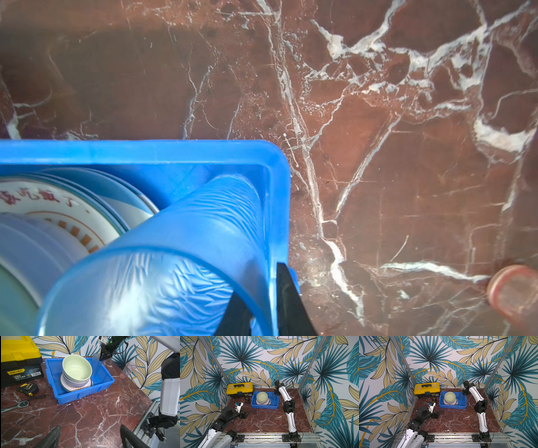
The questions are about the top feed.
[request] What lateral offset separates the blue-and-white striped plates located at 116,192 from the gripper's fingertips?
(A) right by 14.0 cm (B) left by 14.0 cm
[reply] B
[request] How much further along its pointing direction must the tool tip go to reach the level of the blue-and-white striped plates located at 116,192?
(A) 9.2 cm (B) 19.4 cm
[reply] A
